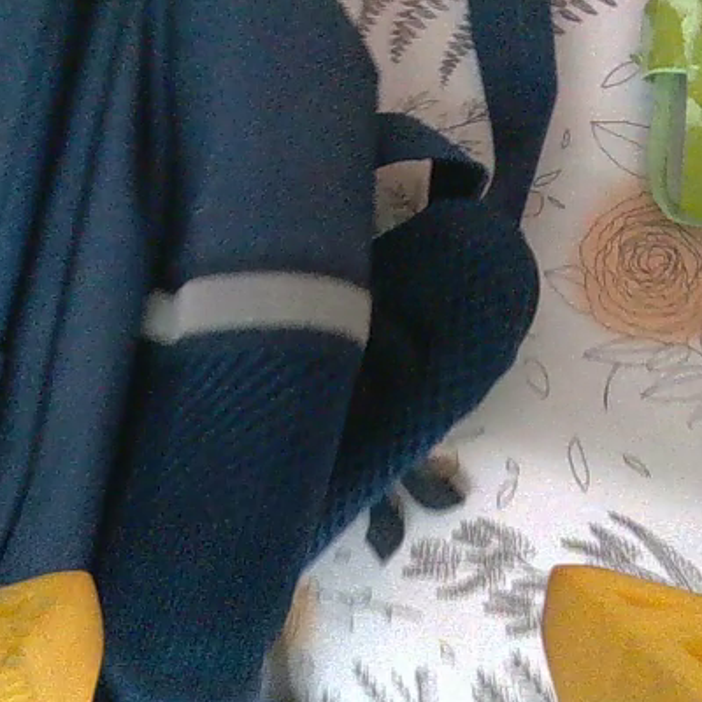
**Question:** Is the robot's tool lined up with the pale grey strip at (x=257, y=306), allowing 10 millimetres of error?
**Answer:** no

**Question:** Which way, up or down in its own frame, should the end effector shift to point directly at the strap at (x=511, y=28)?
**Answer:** Move the gripper up.

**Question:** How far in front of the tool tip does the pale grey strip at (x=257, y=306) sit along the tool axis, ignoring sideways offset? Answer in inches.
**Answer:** Around 2.2 inches to go.

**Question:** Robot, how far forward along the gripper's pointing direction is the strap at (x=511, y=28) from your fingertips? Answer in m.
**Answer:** Still 0.157 metres.

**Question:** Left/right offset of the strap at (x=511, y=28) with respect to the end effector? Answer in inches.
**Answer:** Probably 2.4 inches right.

